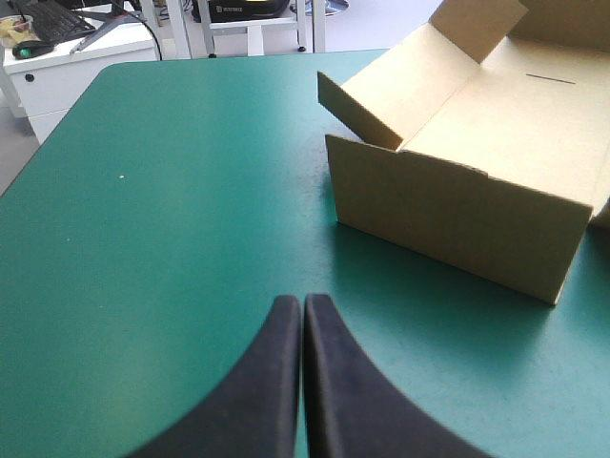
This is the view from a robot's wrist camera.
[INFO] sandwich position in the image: Not in the image.
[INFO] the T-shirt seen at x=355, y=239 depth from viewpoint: Not found.
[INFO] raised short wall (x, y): x=449, y=215
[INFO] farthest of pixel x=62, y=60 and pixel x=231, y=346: Pixel x=62, y=60.
